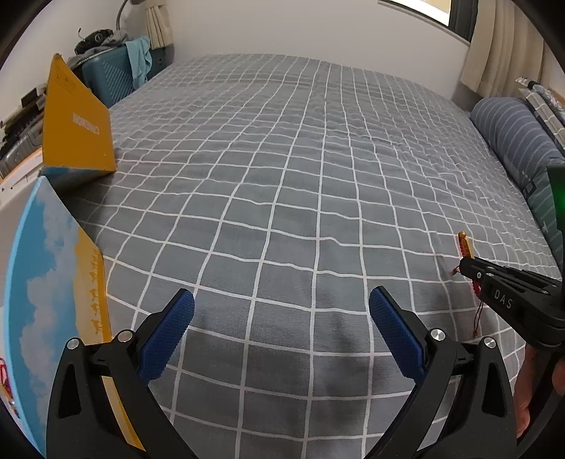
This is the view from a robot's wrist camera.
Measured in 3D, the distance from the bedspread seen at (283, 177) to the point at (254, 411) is 0.25 meters.
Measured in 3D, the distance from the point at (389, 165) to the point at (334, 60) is 0.75 meters.
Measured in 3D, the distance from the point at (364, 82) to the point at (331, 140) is 0.52 meters.
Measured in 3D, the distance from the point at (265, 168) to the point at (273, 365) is 0.23 meters.
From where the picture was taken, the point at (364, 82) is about 0.63 meters away.
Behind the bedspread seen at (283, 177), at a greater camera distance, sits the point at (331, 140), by 0.09 meters.
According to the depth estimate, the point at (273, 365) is 0.14 meters from the camera.
